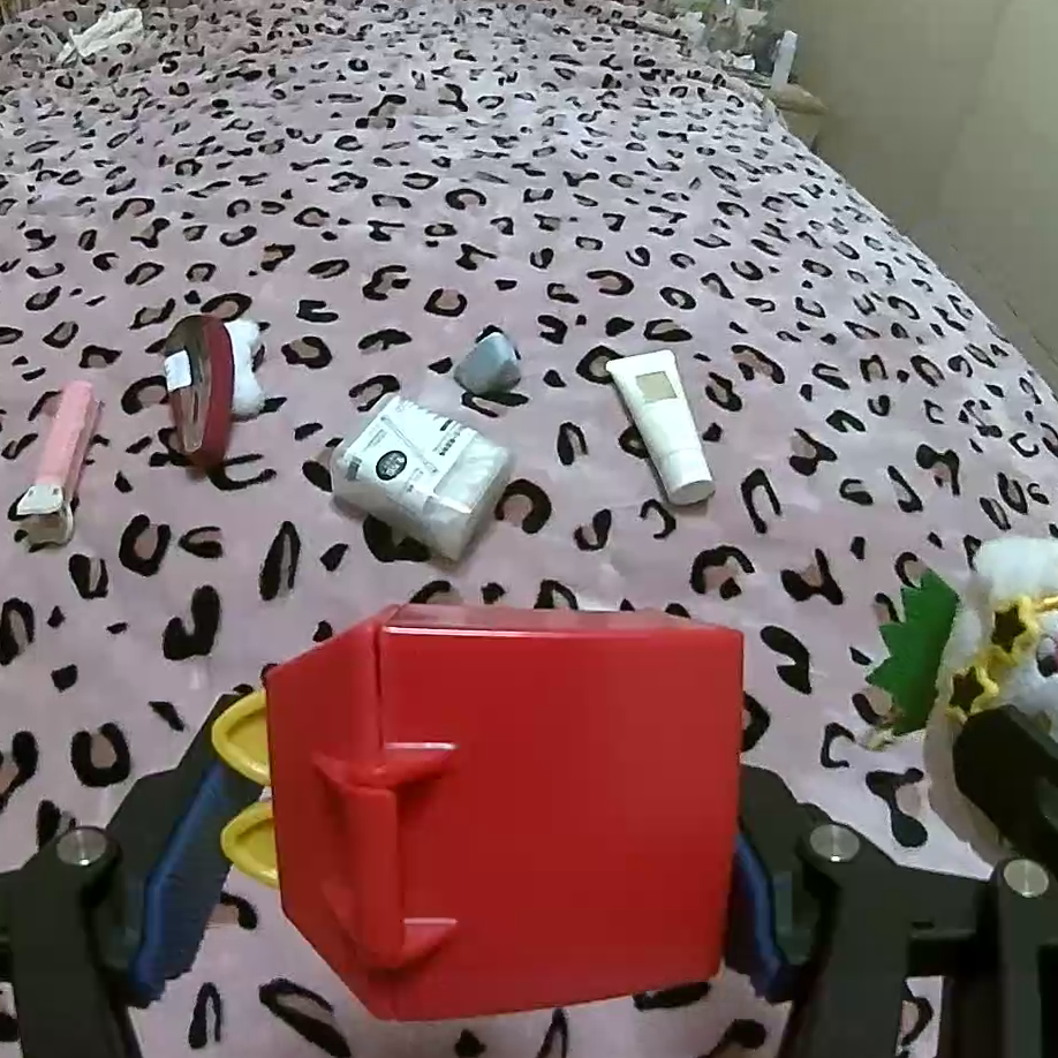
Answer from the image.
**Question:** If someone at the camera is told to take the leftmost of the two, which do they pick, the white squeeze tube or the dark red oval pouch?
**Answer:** The dark red oval pouch

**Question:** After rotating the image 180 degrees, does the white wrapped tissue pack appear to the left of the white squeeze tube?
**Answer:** No

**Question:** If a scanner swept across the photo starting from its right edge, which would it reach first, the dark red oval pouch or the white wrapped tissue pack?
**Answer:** The white wrapped tissue pack

